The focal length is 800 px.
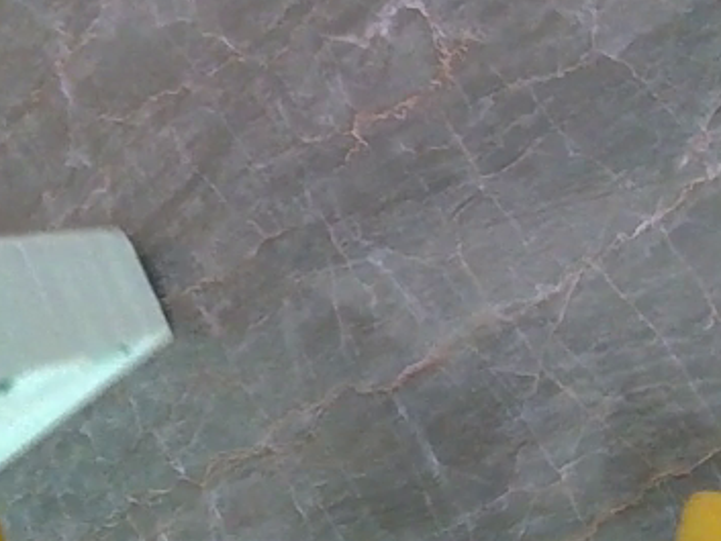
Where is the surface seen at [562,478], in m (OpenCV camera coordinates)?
(0.046, 0.048, 0.186)

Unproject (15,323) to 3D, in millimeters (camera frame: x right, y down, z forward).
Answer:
(-92, 14, 209)

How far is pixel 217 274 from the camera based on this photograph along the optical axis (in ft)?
0.823

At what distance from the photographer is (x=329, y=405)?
22.3 cm

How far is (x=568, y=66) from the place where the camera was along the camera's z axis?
19.3cm

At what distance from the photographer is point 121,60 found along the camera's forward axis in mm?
287

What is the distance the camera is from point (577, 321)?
18.7cm

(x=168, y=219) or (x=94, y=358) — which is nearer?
(x=94, y=358)

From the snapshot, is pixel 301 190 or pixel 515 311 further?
pixel 301 190

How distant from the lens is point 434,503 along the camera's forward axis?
8.01 inches

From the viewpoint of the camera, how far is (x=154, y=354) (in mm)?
263

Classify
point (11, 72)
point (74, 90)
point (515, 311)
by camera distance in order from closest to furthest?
point (515, 311), point (74, 90), point (11, 72)

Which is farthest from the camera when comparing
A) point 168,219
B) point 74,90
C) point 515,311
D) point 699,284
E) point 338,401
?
point 74,90

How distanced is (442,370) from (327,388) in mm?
36

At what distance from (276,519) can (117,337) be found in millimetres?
71

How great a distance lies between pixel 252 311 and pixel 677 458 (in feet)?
0.407

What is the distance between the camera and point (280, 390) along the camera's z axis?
0.233 metres

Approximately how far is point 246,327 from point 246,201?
3.9 centimetres

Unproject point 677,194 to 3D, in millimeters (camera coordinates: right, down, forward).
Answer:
(70, -17, 178)

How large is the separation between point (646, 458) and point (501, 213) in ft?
0.215

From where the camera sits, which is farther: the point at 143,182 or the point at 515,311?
the point at 143,182

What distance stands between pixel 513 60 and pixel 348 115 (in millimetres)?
51

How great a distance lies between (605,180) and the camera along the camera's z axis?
0.186 metres
